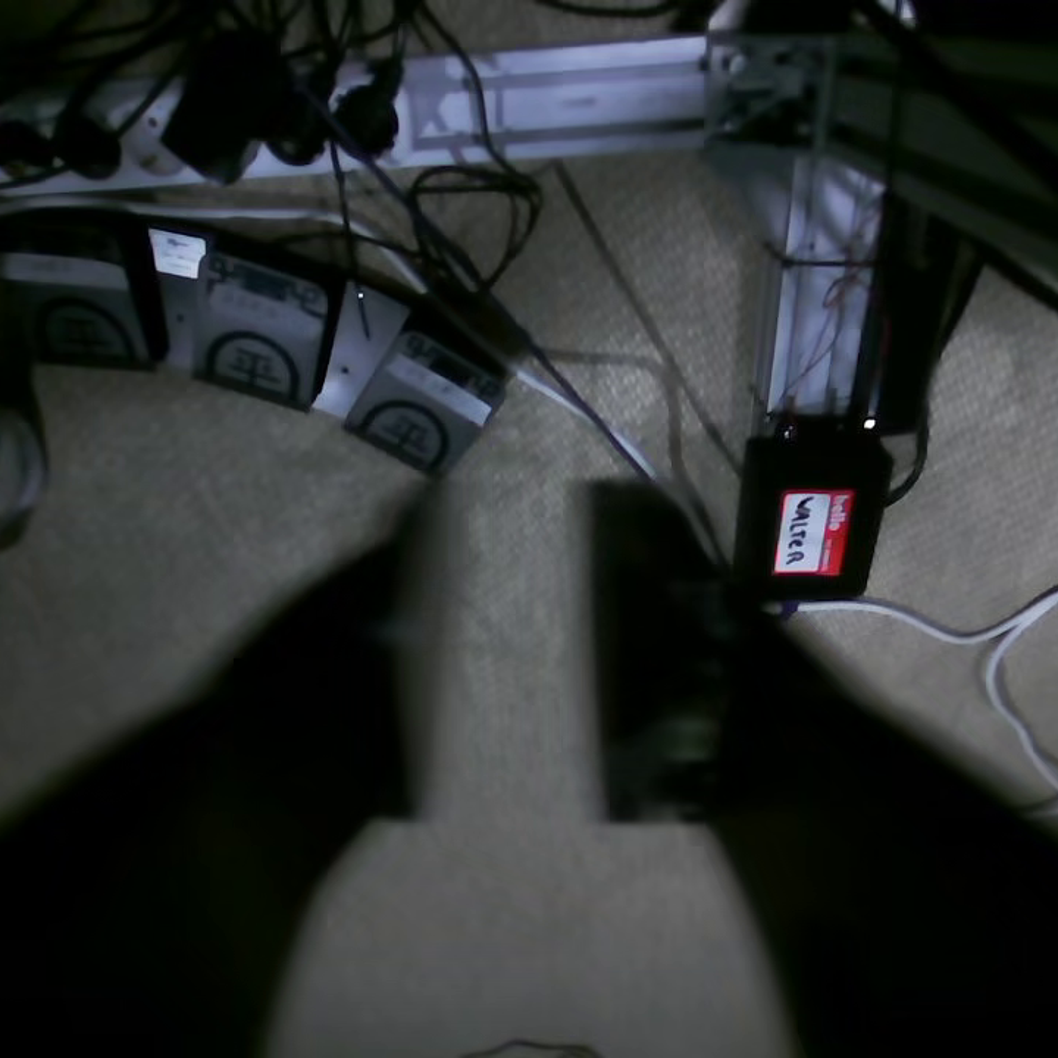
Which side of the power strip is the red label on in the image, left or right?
right
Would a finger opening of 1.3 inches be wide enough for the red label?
no
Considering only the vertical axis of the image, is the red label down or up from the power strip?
down
